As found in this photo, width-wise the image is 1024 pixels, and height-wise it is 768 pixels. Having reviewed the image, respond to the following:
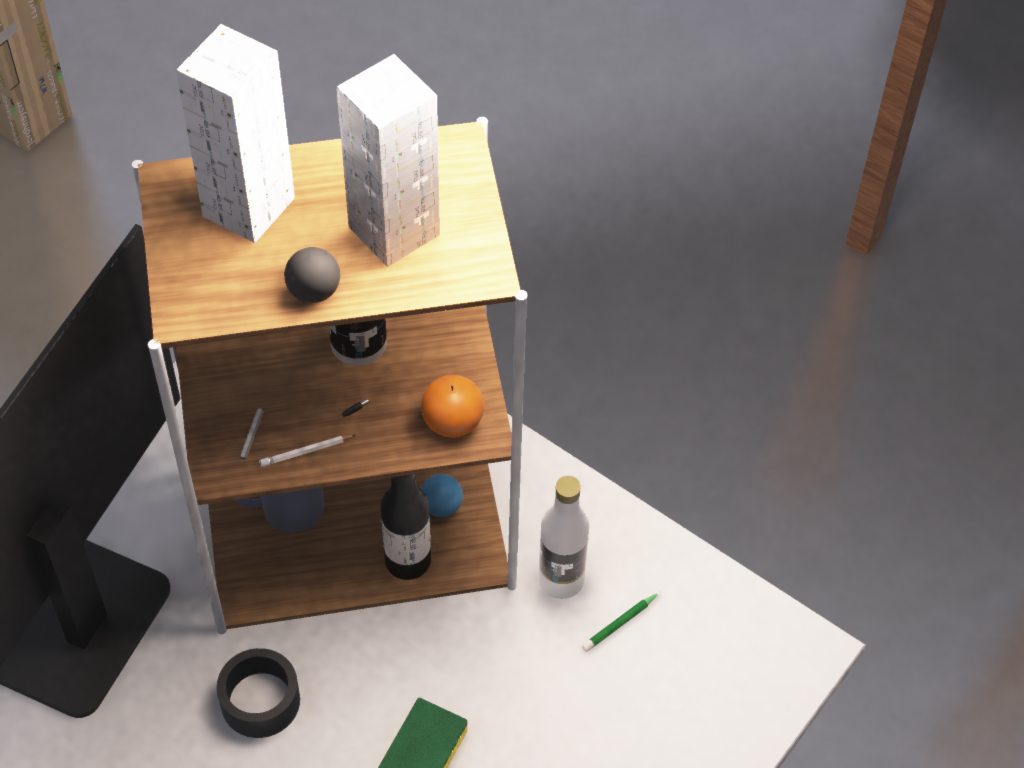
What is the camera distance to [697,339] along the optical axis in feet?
12.310

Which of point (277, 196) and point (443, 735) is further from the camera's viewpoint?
point (443, 735)

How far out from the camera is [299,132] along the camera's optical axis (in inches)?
158.70

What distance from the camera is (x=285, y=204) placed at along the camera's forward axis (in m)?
2.056

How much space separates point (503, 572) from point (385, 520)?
0.651ft

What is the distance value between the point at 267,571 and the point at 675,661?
0.536 meters

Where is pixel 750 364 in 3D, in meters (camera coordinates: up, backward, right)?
(0.037, -3.721, 0.455)

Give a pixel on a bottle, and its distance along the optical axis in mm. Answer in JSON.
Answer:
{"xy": [406, 528], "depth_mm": 2406}

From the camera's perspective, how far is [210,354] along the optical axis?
233.1 centimetres

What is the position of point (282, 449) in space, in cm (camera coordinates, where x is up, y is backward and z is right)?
(-7.6, -225.8, -26.5)

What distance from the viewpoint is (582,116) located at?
160.14 inches

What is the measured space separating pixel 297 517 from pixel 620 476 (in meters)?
1.157

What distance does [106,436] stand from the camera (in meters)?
2.345

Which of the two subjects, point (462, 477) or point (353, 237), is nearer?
point (353, 237)

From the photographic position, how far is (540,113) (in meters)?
4.070

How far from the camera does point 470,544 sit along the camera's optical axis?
254.6 centimetres

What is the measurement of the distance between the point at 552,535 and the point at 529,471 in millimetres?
236

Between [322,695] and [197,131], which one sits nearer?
[197,131]
